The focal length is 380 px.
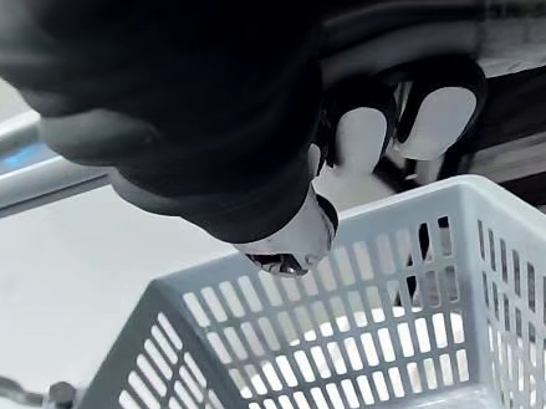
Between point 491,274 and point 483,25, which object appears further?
point 491,274

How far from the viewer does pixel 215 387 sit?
13.38 inches

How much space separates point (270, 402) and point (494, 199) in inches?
11.15

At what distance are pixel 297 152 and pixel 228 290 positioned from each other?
31.7cm

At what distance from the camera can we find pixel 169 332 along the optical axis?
0.310 metres

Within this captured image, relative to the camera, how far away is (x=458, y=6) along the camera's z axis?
0.098 m

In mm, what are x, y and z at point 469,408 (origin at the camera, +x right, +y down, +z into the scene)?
(168, 174, 309)

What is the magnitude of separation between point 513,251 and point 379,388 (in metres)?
0.208

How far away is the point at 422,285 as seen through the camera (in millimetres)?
304

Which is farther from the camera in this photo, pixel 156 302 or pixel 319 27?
pixel 156 302

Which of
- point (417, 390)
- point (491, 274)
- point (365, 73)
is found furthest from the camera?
point (417, 390)

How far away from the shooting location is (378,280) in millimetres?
314

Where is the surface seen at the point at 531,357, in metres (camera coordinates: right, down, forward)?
(0.164, 0.097, 0.228)

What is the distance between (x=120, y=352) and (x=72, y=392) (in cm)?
3.6

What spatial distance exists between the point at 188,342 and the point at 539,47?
31.2 cm

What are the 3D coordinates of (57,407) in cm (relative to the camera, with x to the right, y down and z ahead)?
(-13.4, 12.7, 23.6)

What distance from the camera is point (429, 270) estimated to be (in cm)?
29.6

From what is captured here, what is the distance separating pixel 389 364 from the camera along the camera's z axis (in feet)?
1.095

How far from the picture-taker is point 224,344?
0.351 m

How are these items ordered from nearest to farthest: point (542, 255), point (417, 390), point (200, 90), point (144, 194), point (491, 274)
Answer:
1. point (200, 90)
2. point (144, 194)
3. point (542, 255)
4. point (491, 274)
5. point (417, 390)

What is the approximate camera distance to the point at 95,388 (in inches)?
9.35

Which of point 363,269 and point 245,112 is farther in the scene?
point 363,269

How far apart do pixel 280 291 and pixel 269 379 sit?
106 millimetres
